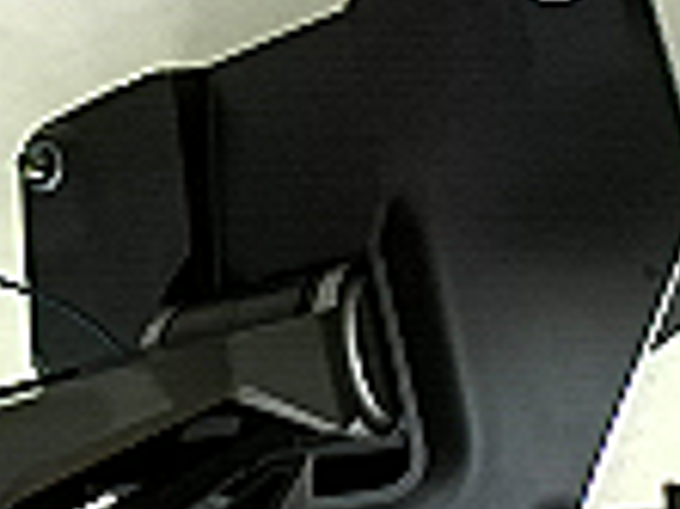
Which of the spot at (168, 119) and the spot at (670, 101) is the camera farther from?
the spot at (168, 119)

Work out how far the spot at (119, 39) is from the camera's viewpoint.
93.9 cm

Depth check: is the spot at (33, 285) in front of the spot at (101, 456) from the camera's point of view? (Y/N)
N

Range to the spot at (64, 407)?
22.1 cm

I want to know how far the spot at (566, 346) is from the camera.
37.4 cm

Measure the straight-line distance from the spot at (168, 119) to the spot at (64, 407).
38.9 cm

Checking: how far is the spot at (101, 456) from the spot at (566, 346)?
29.2 cm

